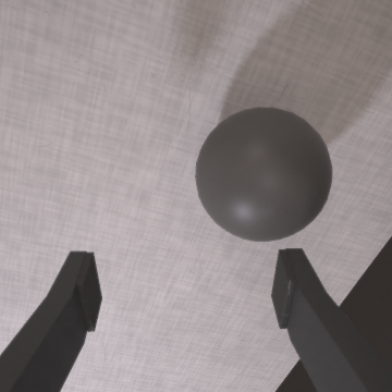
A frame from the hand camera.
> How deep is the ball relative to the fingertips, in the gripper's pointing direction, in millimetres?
about 19 mm
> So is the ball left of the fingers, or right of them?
right
